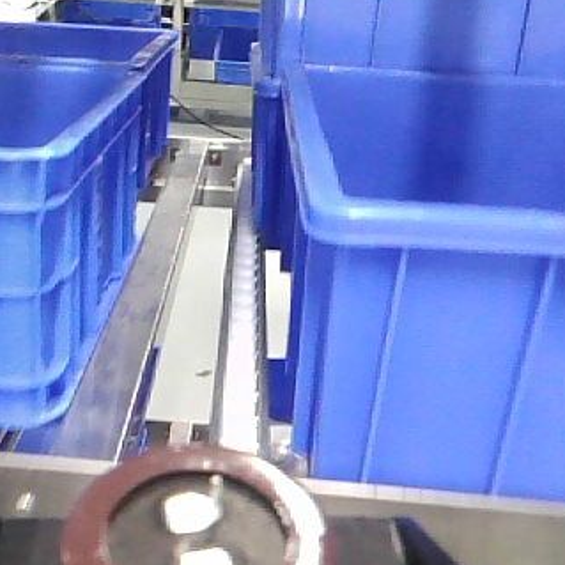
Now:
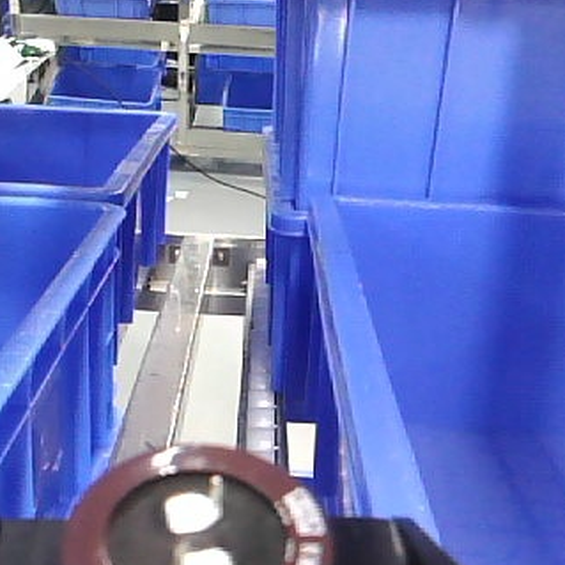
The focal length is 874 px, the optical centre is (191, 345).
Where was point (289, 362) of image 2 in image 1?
[267, 204]
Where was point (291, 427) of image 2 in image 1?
[268, 254]
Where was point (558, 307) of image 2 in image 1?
[465, 151]
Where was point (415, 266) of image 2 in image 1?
[361, 120]
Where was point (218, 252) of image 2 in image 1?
[212, 153]
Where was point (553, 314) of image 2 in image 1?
[461, 157]
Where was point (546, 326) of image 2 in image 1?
[456, 167]
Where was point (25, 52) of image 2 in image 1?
out of view
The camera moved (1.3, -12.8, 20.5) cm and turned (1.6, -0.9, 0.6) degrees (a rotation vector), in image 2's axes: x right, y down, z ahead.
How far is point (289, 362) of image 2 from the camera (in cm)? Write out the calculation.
Same point in image 1: (267, 204)
Lens distortion: small
Corrected for the turn = (267, 204) rotated by (-1.6, 0.9, -0.6) degrees = (279, 228)
Disparity in y = 228 - 362 = -134 px
Pixels from centre = 228 - 345 = -117 px
Depth = (focal length * move down - pixels from centre * move ahead) / disparity = (874 * (-12.8) - (-117) * 20.5) / (-134) = (-11187.2 - (-2398.5)) / (-134) = -8788.7 / (-134) = 65.6 cm
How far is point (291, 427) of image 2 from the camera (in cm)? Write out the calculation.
Same point in image 1: (268, 254)
Lens distortion: small
Corrected for the turn = (268, 254) rotated by (-1.6, 0.9, -0.6) degrees = (281, 278)
Disparity in y = 278 - 427 = -149 px
Pixels from centre = 278 - 345 = -67 px
Depth = (focal length * move down - pixels from centre * move ahead) / disparity = (874 * (-12.8) - (-67) * 20.5) / (-149) = (-11187.2 - (-1373.5)) / (-149) = -9813.7 / (-149) = 65.9 cm
